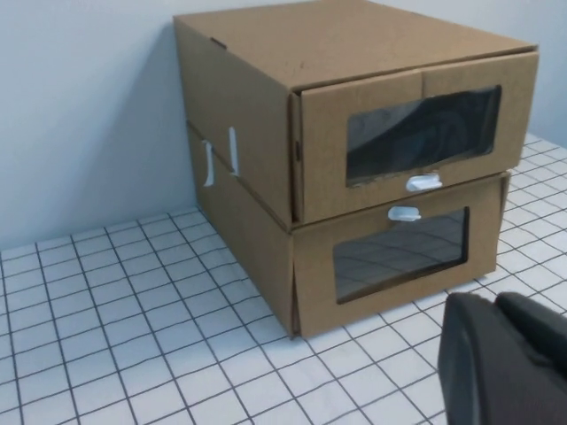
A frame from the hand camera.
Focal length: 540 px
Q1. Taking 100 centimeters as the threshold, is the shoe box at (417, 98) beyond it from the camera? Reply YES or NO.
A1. NO

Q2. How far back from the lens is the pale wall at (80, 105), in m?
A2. roughly 0.718 meters

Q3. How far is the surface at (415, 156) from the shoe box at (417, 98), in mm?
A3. roughly 59 millimeters

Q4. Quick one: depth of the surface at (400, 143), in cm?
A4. roughly 51.5 centimeters

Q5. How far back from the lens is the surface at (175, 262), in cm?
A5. roughly 72.6 centimeters

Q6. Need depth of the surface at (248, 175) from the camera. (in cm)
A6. roughly 59.4 centimeters

